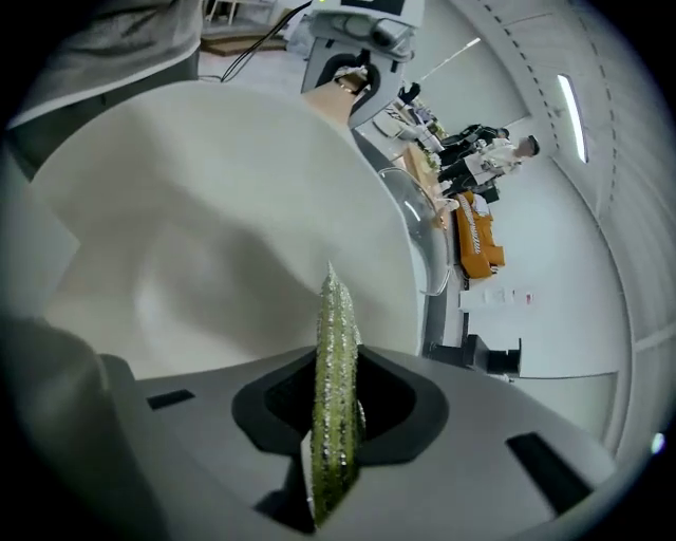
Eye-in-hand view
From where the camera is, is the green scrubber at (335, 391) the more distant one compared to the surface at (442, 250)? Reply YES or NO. NO
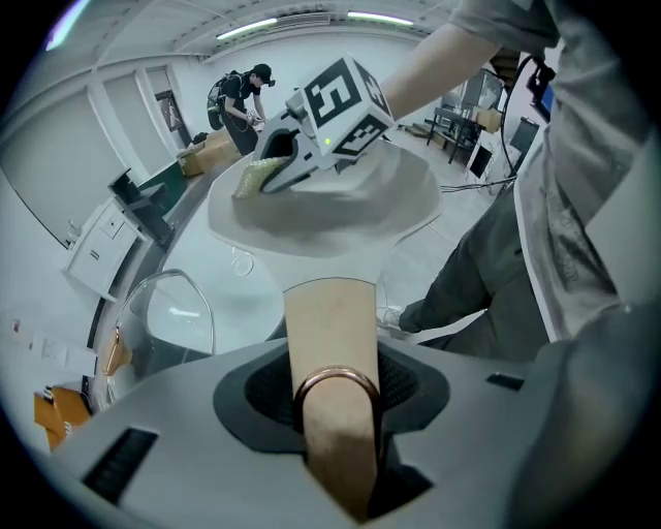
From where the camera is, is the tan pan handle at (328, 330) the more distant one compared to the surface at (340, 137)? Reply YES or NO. NO
